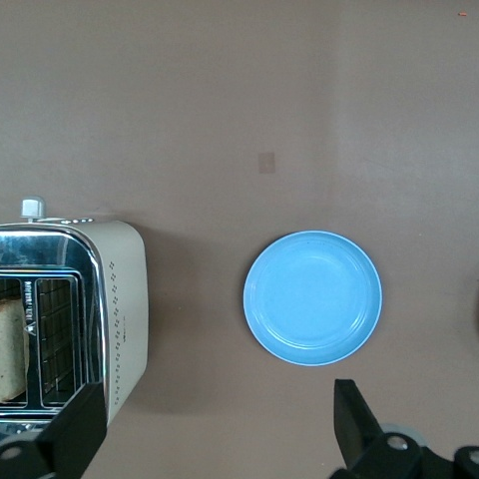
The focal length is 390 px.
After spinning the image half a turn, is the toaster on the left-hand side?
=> no
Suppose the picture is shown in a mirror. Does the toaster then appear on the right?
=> yes
